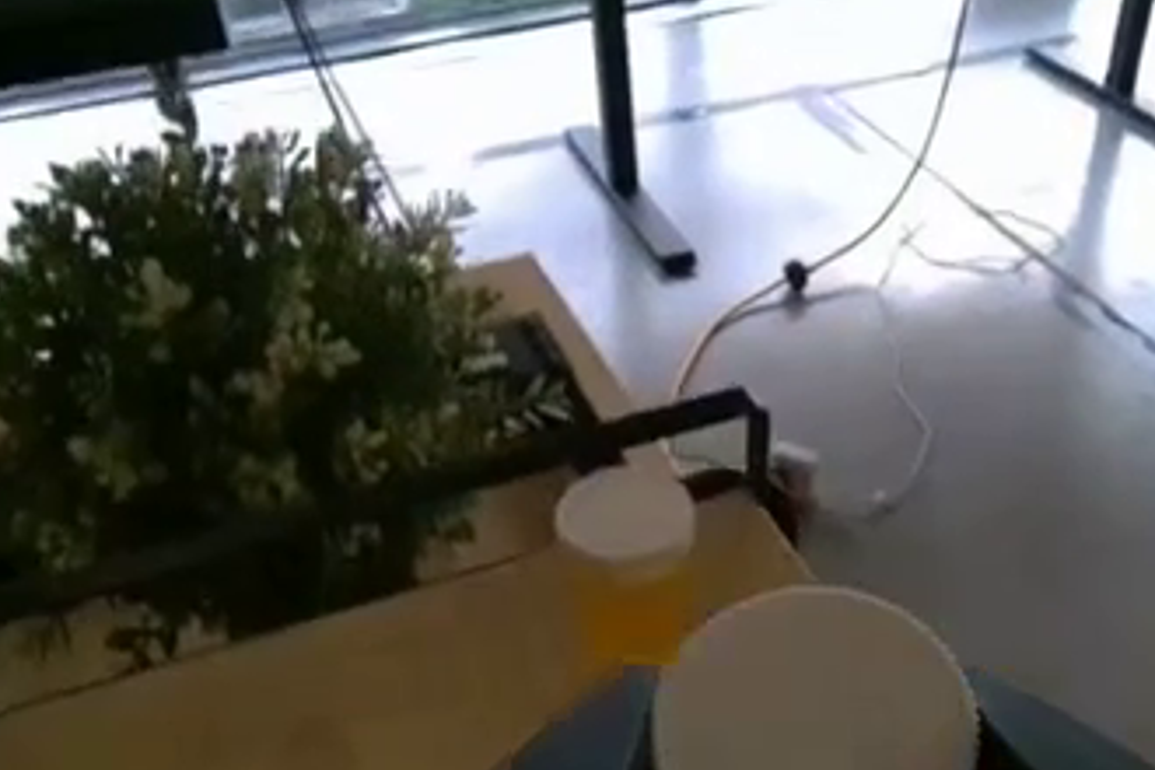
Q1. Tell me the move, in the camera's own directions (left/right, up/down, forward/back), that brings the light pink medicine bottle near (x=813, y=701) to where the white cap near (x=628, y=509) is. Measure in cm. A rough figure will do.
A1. Left by 2 centimetres, up by 2 centimetres, forward by 13 centimetres

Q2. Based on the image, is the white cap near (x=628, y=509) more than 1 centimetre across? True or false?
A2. True

